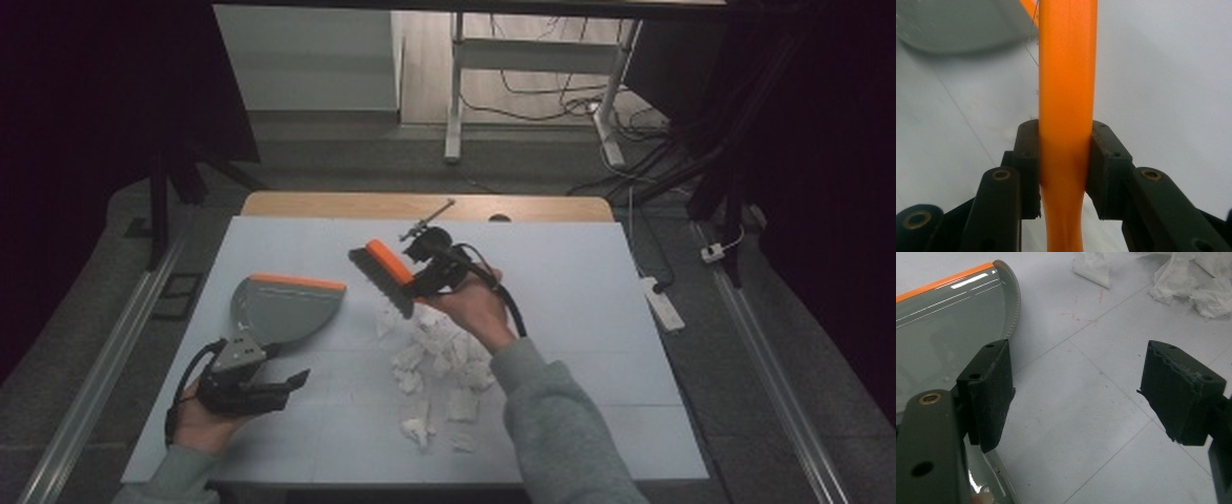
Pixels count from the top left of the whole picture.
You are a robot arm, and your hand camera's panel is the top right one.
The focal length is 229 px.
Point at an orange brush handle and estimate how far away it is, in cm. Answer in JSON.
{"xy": [1066, 79], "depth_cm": 8.5}
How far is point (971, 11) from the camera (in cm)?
26.4
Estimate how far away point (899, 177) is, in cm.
22.0
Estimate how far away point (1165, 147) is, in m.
0.200
